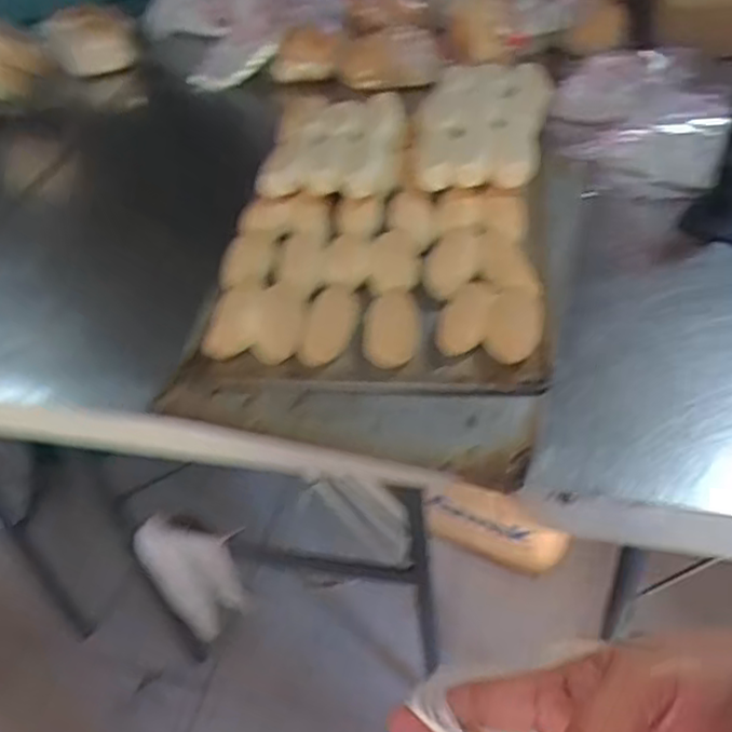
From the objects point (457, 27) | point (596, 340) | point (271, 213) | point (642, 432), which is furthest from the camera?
point (457, 27)

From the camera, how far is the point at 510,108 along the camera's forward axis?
86.8 centimetres

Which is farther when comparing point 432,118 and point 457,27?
point 457,27

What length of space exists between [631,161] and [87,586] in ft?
3.374

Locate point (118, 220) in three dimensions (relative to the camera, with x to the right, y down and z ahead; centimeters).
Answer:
(-36.8, -21.6, 114.1)

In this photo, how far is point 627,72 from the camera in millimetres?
949

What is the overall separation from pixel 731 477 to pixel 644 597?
0.304 metres

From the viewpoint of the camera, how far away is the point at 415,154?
84.7cm

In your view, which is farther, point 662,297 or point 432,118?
point 432,118

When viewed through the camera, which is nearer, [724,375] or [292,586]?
[724,375]

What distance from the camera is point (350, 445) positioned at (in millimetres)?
619

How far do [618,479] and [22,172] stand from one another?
3.084 ft

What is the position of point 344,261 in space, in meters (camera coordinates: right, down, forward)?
(-0.022, -0.107, 0.791)

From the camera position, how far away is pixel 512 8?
1.081 m

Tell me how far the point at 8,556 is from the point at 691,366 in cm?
107.3

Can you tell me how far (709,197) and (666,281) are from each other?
0.126 m

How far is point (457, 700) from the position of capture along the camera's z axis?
32.6 centimetres

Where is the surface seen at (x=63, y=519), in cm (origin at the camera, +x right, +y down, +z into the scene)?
(-48.5, 24.7, 123.1)

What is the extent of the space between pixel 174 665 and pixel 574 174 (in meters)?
0.975

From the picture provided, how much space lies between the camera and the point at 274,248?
813mm

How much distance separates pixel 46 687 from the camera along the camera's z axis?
1.207 meters

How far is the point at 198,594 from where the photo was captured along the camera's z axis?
1.049m

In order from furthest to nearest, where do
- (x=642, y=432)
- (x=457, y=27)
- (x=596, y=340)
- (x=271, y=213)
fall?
(x=457, y=27) → (x=271, y=213) → (x=596, y=340) → (x=642, y=432)
